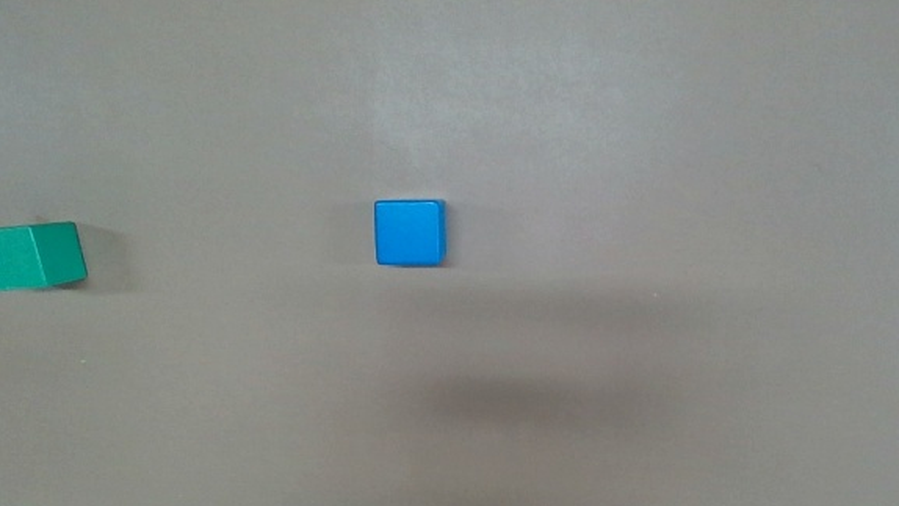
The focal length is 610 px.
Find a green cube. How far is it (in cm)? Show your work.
Position in the image: (39, 257)
Endpoints: (40, 225), (43, 289)
Size in pixels = √((43 − 40)² + (289 − 225)²) = 64 px
True size ≈ 5.2 cm
Distance = focal length × true size / size in pixels = 610 × 5.2 / 64 = 49.6 cm
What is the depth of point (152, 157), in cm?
50.6
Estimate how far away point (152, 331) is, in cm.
53.9
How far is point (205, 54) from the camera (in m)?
0.49
